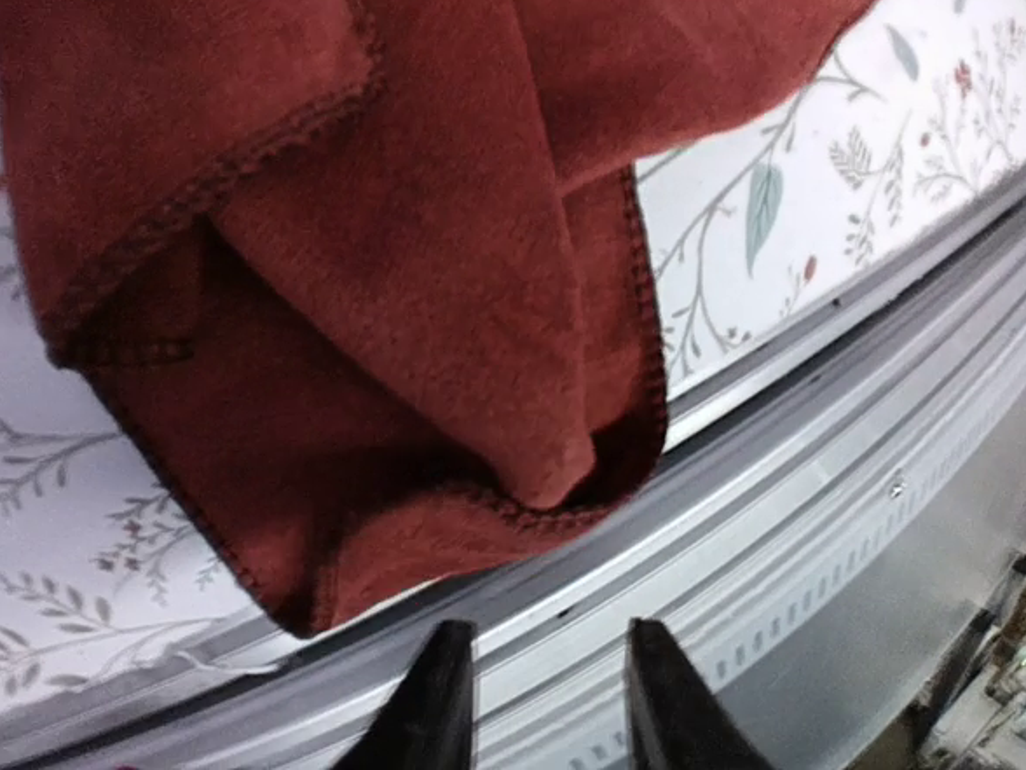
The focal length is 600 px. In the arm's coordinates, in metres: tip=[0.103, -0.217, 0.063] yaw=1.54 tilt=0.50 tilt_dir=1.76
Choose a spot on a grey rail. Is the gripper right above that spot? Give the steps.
Grey rail: at (834, 510)
Spot straight below the gripper: (480, 543)
Offset right in the picture ≈ 0.170 m
Offset up in the picture ≈ -0.068 m (measured in the arm's xy plane; from this camera angle, the point appears above the landing spot)
Picture right, in the arm's axes = (cos(yaw), sin(yaw)) = (cos(1.54), sin(1.54)) = (0.031, 1.000)
Picture up, in the arm's axes = (-sin(yaw), cos(yaw)) = (-1.000, 0.031)
Move = offset right × picture right + offset up × picture up = 0.170 × (0.031, 1.000) + (-0.068) × (-1.000, 0.031) = (0.073, 0.168) m
Goal = tip + move = (0.103, -0.217) + (0.073, 0.168) = (0.176, -0.049) m
Distance to move = √(0.073² + 0.168²) = 0.183 m
Lined up (within 0.02 m)? 0.183 ≥ 0.02, so no
